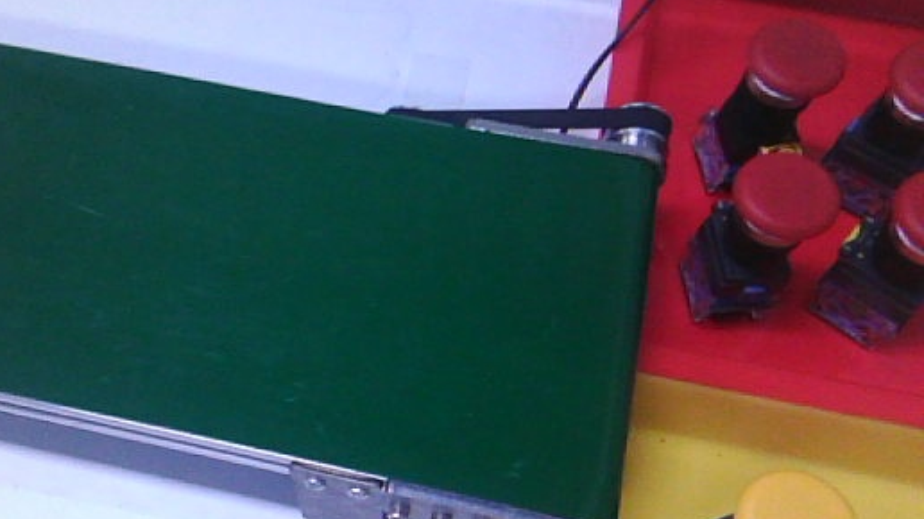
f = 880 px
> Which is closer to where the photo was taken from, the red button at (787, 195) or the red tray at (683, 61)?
The red button
